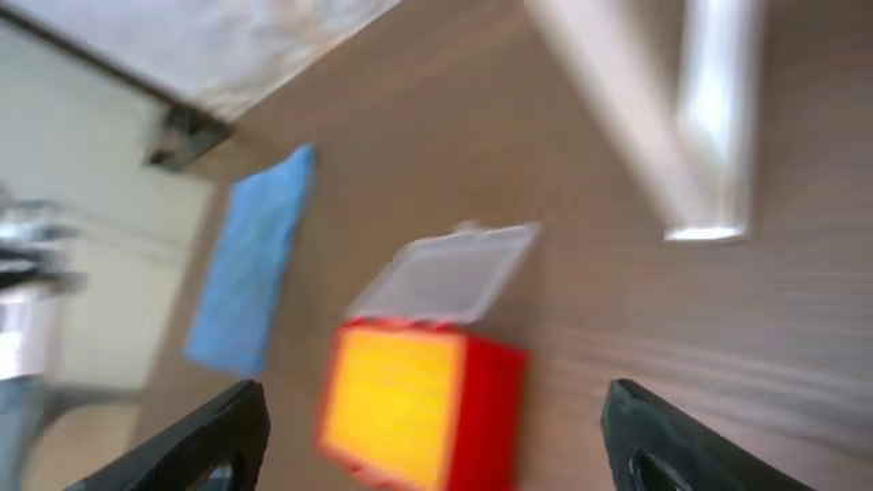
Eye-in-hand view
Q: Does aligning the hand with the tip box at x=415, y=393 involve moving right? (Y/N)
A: N
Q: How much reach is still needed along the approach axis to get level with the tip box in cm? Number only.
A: 10.7
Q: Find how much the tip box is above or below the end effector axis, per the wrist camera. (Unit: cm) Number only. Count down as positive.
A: 11.4
